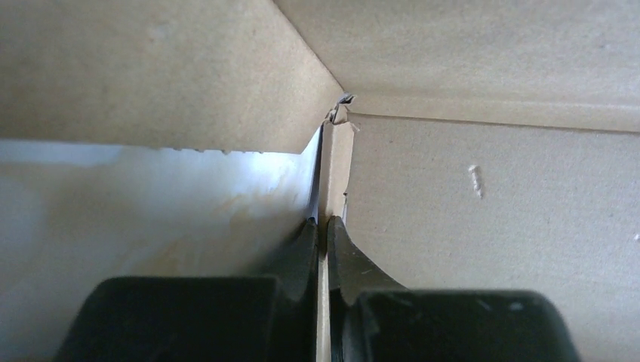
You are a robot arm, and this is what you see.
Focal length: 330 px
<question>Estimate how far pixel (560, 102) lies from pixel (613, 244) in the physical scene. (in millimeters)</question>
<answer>Just about 94 millimeters.</answer>
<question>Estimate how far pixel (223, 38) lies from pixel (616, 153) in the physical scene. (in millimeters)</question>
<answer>Just about 185 millimeters.</answer>
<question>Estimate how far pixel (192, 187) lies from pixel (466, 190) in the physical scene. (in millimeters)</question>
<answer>Just about 139 millimeters.</answer>
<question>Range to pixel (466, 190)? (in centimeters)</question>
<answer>I'd say 16.8 centimeters.</answer>
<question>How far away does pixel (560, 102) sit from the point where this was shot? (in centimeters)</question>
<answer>I'd estimate 12.5 centimeters.</answer>
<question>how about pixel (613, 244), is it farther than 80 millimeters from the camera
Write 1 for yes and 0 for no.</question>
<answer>1</answer>
